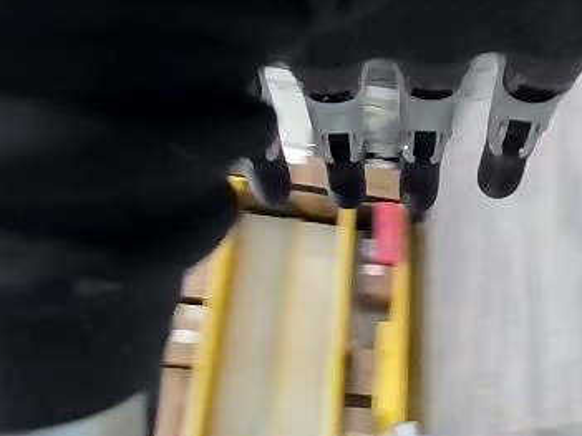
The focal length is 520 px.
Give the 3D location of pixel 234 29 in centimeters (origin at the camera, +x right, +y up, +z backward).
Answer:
(-0.7, 2.4, -7.1)

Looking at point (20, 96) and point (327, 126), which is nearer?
point (20, 96)

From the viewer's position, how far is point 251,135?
0.267 feet

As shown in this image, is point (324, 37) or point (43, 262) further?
point (324, 37)

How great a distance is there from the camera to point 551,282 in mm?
1367

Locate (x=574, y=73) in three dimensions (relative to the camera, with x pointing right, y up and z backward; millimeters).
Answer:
(60, 31, -109)

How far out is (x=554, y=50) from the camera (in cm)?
9.9

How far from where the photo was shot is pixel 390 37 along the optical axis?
0.319ft

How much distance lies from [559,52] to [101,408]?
4.06 inches

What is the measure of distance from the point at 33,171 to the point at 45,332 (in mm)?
22

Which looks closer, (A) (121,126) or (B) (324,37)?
(A) (121,126)

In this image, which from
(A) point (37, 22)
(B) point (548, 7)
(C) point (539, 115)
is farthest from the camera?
(C) point (539, 115)

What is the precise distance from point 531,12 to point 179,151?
0.206 ft

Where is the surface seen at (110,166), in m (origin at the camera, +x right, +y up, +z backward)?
(-0.022, 0.006, -0.069)

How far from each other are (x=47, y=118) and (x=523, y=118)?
11.0cm

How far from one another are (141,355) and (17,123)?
4.0cm

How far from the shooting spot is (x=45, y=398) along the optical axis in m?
0.078

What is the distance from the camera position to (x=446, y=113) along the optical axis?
0.146 meters

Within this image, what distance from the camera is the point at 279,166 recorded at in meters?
0.202

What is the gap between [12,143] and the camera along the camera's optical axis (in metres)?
0.067

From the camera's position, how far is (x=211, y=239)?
0.086 metres

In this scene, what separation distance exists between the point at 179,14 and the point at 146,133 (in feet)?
0.048

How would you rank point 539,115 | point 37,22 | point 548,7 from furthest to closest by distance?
point 539,115 → point 548,7 → point 37,22
